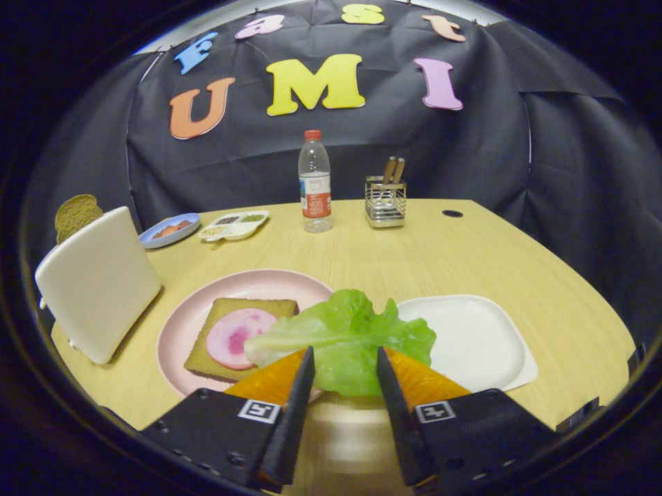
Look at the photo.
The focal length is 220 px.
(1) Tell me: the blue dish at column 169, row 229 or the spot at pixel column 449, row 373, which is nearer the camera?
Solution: spot at pixel column 449, row 373
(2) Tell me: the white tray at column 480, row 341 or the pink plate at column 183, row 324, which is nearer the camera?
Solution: white tray
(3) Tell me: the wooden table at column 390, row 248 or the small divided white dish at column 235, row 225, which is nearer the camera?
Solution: wooden table
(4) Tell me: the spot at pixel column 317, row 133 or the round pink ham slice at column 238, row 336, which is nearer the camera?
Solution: round pink ham slice at column 238, row 336
